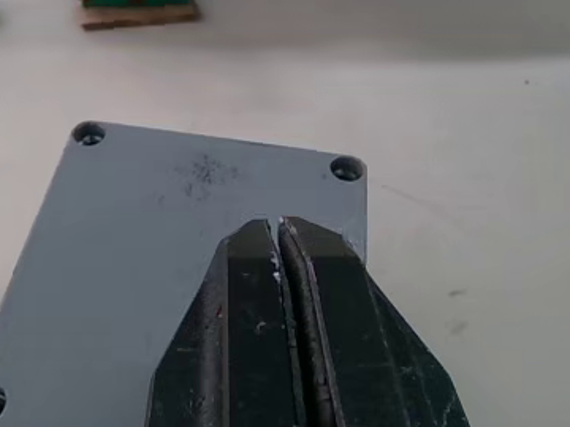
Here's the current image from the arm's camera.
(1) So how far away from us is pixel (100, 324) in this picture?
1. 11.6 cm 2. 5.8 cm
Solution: 1
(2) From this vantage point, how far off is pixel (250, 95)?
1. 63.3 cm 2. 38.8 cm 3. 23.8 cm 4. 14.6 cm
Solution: 3
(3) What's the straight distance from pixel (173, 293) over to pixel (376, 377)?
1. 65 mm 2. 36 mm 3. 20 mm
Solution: 1
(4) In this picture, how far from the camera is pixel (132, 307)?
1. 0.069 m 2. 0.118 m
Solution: 2
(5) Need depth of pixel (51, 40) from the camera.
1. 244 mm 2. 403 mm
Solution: 1
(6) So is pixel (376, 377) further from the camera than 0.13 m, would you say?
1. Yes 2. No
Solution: 2
